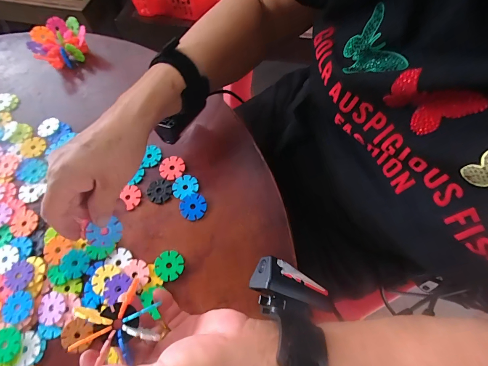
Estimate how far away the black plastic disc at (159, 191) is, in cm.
35.4
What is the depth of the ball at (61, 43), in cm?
44.8
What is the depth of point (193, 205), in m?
0.341
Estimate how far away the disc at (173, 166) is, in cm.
36.6
